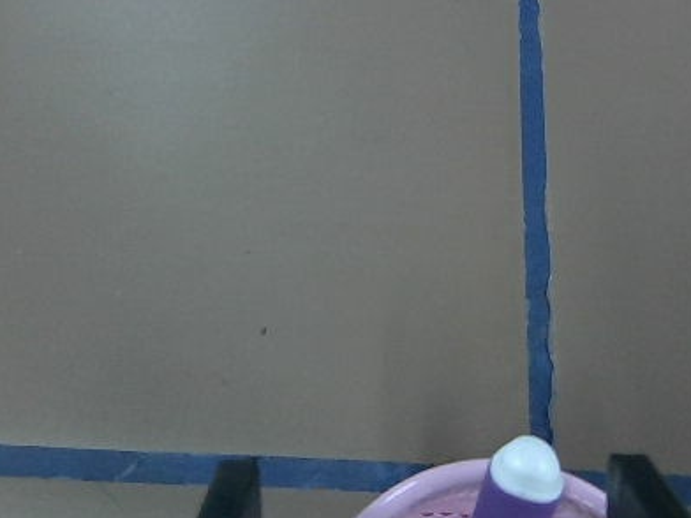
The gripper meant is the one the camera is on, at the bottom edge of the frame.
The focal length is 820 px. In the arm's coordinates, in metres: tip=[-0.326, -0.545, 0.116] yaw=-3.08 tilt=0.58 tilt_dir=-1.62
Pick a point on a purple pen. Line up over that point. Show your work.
Purple pen: pixel (522, 487)
Going straight down, the gripper lands at: (418, 506)
Offset right in the image ≈ 0.018 m
Offset up in the image ≈ 0.001 m
Image right, in the arm's axes = (cos(yaw), sin(yaw)) = (cos(-3.08), sin(-3.08)) = (-0.998, -0.062)
Image up, in the arm's axes = (-sin(yaw), cos(yaw)) = (0.062, -0.998)
Move = offset right * image right + offset up * image up = 0.018 * (-0.998, -0.062) + 0.001 * (0.062, -0.998) = (-0.018, -0.002) m
Target = tip + move = (-0.326, -0.545) + (-0.018, -0.002) = (-0.344, -0.547) m
Length of the move = sqrt((-0.018)^2 + (-0.002)^2) = 0.018 m
Lined up already (within 0.02 m)? 0.018 < 0.02, so yes
